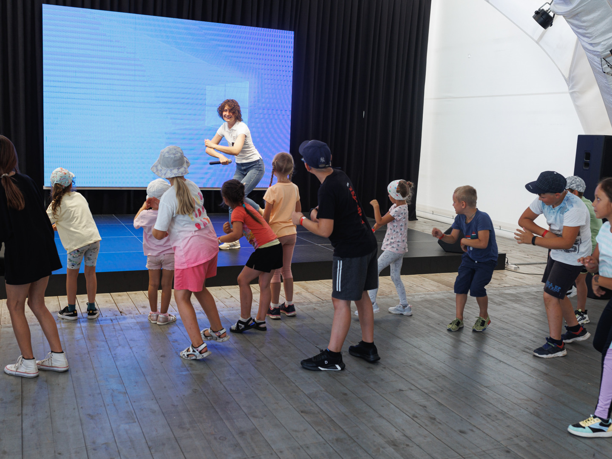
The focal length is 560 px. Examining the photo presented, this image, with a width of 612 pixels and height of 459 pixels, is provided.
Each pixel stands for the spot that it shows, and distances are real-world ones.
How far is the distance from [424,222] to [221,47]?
14.1ft

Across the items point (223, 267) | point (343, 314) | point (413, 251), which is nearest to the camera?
point (343, 314)

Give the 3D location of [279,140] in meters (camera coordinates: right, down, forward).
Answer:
(-0.41, -1.36, 8.50)

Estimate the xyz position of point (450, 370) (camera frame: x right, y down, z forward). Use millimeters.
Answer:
(835, 815, 3207)

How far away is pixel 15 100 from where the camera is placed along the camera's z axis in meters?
7.10

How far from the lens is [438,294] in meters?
4.98

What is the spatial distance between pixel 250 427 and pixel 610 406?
5.26 ft

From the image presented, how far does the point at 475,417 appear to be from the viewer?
264cm

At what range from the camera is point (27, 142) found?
7295 mm

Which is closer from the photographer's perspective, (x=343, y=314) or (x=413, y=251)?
(x=343, y=314)

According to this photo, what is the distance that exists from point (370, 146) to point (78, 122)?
4638 mm

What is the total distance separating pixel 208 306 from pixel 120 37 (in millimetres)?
5370

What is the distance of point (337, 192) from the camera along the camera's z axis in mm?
2898

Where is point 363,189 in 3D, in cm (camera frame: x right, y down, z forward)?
(98, -68, 952)

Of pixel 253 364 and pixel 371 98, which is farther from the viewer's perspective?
pixel 371 98

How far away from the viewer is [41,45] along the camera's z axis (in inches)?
279

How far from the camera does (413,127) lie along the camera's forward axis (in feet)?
32.1

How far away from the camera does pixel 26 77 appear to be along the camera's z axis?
712 cm

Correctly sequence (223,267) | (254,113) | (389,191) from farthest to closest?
1. (254,113)
2. (223,267)
3. (389,191)

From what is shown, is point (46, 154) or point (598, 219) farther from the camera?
point (46, 154)

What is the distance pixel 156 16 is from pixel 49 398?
6.13 metres

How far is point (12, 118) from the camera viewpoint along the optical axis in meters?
7.05

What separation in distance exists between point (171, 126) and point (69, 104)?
1331mm
